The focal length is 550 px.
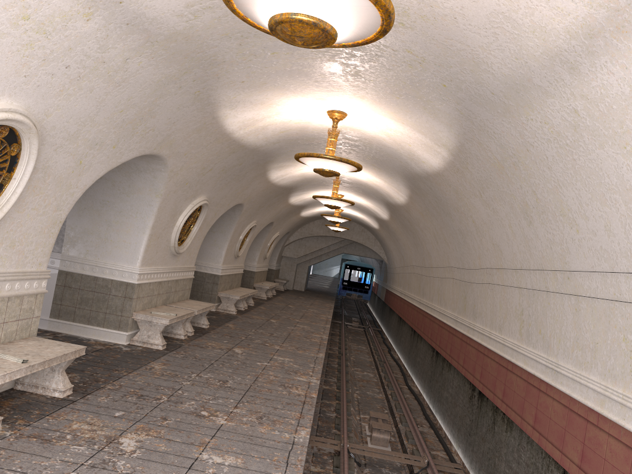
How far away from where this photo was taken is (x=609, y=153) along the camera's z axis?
4.00 meters

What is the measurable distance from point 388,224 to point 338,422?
9.88m

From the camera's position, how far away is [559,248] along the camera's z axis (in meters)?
5.57

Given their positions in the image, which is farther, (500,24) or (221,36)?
(221,36)

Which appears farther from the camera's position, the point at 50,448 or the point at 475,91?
the point at 475,91

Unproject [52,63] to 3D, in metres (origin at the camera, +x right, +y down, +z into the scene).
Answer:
(-2.08, -1.36, 4.30)

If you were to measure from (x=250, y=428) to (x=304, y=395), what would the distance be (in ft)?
5.93

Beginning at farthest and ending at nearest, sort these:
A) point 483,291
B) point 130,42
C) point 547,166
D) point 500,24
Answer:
point 483,291 > point 547,166 > point 130,42 > point 500,24

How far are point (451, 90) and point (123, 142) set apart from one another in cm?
365

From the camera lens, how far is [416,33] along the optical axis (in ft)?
15.5

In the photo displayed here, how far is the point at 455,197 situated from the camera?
869cm

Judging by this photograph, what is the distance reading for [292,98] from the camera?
7381 millimetres

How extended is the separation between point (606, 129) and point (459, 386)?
23.7ft

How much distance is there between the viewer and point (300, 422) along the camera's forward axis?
244 inches

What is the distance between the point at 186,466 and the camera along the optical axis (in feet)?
14.7

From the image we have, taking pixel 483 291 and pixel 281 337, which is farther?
pixel 281 337

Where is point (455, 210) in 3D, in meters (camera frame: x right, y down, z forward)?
(2.34, -0.44, 9.21)

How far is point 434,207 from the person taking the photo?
10.5m

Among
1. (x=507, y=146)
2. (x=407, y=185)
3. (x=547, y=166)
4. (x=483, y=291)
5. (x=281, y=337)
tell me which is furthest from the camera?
(x=281, y=337)

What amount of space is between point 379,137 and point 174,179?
3292 millimetres

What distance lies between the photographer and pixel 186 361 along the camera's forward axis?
8.19 m

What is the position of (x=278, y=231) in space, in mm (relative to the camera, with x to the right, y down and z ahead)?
(-1519, -213, 22259)

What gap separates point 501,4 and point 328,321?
1387cm
